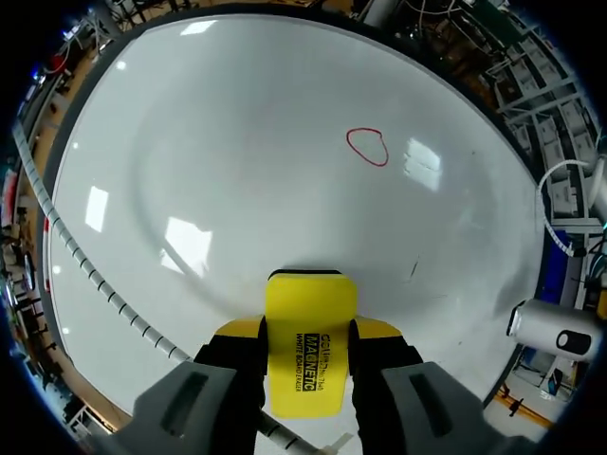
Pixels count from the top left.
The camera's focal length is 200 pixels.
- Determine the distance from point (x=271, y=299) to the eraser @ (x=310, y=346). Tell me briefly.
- About 3.3 centimeters, straight-line.
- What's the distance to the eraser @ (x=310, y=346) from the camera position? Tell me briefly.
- That's 9.2 centimeters.
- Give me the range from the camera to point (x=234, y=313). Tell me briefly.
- That's 12.8 centimeters.
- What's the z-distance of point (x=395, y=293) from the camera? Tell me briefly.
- Estimated at 14.4 centimeters.
